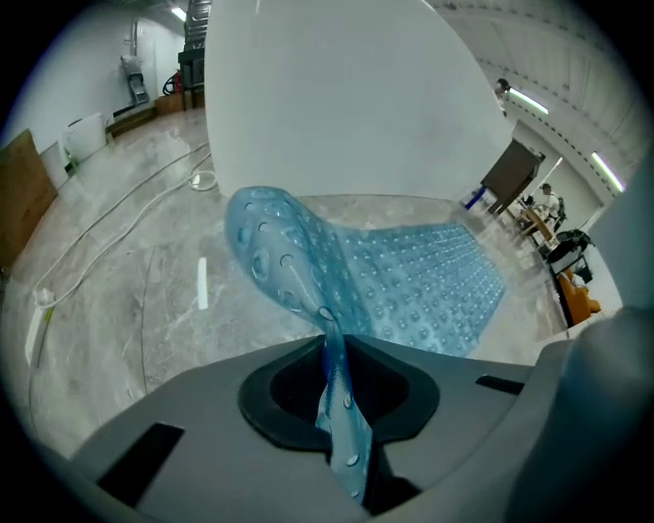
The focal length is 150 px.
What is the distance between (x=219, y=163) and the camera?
0.274 m

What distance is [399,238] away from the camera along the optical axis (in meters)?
0.422

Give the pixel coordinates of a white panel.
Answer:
(337,112)

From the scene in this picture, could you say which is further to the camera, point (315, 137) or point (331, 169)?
point (331, 169)

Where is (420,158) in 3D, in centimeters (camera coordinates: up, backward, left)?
(36.1, -44.5, -31.0)

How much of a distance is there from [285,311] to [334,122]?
1.306ft

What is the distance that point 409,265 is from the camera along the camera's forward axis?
37.5cm

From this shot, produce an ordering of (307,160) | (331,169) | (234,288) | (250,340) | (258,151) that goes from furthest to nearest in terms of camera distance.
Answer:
(331,169), (307,160), (258,151), (234,288), (250,340)

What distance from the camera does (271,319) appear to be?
0.232 m

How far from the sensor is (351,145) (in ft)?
1.102

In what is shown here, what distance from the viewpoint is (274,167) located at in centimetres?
31.2

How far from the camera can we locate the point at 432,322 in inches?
11.85

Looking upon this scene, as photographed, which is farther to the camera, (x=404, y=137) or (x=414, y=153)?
(x=414, y=153)

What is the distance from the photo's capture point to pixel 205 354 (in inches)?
6.79

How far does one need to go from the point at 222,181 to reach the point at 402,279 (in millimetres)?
501

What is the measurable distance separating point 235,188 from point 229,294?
0.260 metres

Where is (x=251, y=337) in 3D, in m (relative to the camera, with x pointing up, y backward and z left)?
(-0.118, -0.208, 0.124)

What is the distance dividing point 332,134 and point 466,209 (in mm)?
1090
